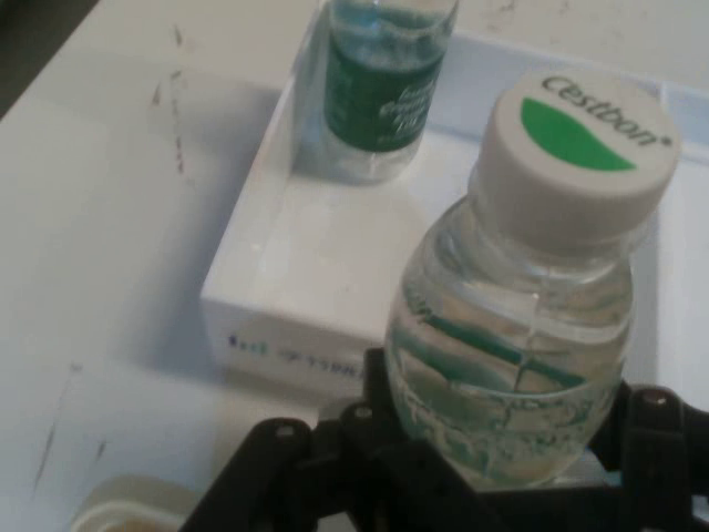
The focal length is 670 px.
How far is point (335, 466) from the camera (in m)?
0.125
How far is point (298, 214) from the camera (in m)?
0.384
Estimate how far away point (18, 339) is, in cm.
32.9
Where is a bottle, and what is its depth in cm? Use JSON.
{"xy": [388, 43], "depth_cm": 30.8}
